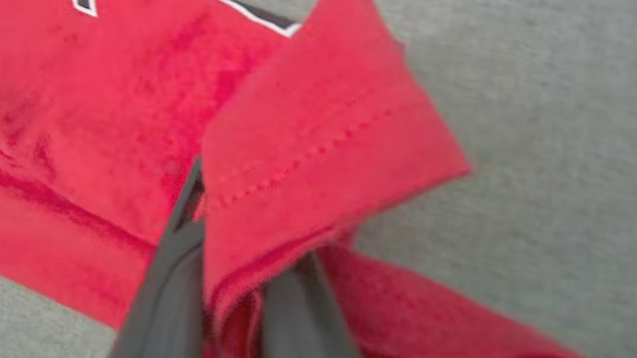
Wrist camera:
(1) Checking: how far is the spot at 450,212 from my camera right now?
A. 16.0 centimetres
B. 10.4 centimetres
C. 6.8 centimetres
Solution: A
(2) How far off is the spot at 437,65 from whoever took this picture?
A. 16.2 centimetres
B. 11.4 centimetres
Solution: A
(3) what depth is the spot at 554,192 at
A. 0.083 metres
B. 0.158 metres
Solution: B
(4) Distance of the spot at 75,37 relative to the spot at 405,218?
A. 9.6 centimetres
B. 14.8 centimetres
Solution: B
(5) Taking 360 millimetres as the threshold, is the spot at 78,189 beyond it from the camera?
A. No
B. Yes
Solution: A
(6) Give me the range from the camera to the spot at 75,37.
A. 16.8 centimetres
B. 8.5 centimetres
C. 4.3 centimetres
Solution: A
